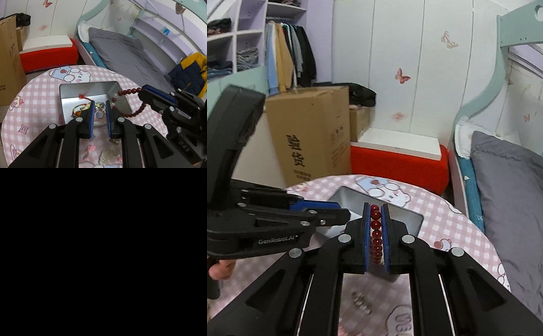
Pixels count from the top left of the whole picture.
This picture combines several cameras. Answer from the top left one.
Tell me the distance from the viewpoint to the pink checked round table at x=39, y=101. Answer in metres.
About 0.173 m.
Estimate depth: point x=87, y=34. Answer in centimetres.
Roughly 101.4 cm from the viewpoint.
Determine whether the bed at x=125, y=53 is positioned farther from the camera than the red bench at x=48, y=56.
Yep
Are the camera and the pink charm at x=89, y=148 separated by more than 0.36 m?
Nope
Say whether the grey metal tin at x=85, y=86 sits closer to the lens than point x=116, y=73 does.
Yep
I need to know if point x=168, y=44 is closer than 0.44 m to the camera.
Nope
